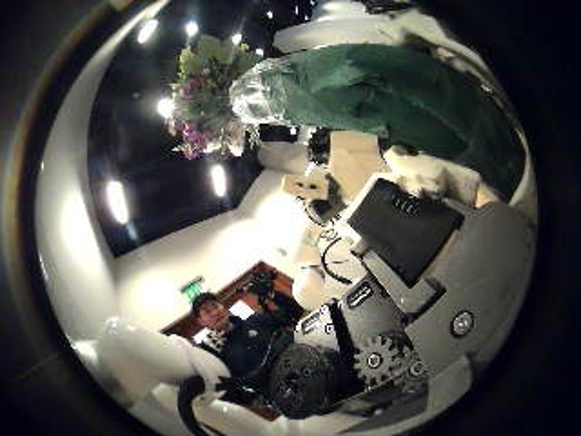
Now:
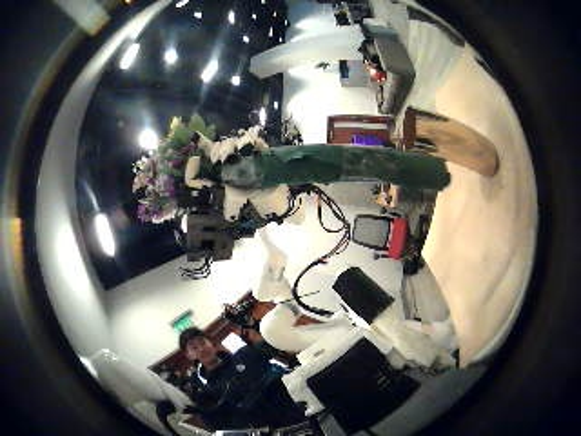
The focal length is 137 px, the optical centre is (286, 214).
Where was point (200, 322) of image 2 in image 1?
[209, 288]
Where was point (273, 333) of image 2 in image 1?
[304, 293]
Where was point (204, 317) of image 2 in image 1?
[214, 283]
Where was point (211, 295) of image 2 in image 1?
[223, 262]
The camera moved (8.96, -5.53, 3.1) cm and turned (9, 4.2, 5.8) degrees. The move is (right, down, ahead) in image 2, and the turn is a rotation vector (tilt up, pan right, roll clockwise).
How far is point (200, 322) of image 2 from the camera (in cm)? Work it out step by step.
Same point in image 1: (209, 288)
Lens distortion: too large to triangulate
Depth by eye ≈ 110.0 cm
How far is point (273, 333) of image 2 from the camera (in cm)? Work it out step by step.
Same point in image 1: (304, 293)
Lens distortion: too large to triangulate
Depth by eye ≈ 34.4 cm
